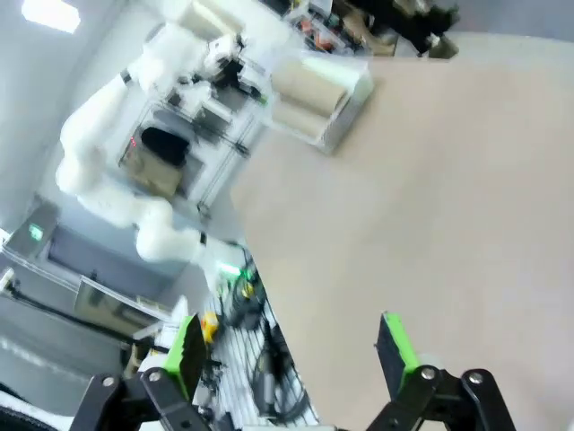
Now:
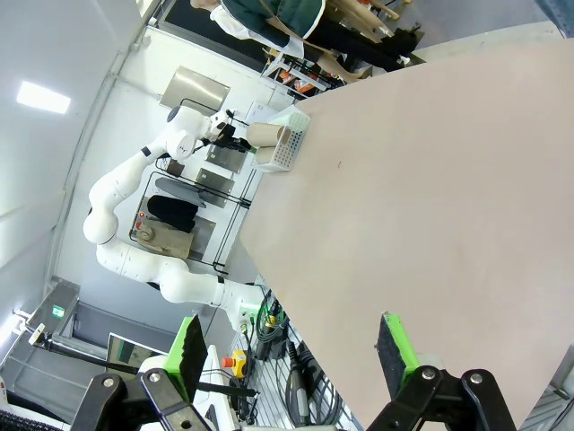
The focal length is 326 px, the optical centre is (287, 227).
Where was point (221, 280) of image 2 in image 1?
[204, 238]
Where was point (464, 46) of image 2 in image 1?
[500, 42]
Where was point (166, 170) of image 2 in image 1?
[166, 103]
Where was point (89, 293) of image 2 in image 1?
[70, 216]
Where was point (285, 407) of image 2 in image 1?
[250, 385]
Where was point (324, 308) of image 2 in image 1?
[311, 308]
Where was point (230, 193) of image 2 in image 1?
[227, 137]
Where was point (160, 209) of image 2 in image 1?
[153, 142]
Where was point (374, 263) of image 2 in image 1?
[377, 279]
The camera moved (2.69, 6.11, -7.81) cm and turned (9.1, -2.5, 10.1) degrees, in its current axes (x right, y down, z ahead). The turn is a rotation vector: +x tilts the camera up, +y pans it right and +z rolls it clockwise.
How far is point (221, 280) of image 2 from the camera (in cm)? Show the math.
Same point in image 1: (204, 238)
Lens distortion: small
Corrected for the turn = (204, 238) rotated by (-9.1, 2.5, -10.1) degrees = (225, 303)
Disparity in y = 303 - 280 = 23 px
Pixels from centre = 303 - 227 = 76 px
Depth = (focal length * move down - pixels from centre * move ahead) / disparity = (326 * 6.11 - 76 * (-7.81)) / 23 = (1991.86 - (-593.56)) / 23 = 2585.42 / 23 = 112.4 cm
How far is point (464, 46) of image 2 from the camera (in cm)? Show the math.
Same point in image 1: (500, 42)
Lens distortion: too large to triangulate
Depth by eye ~ 159.7 cm
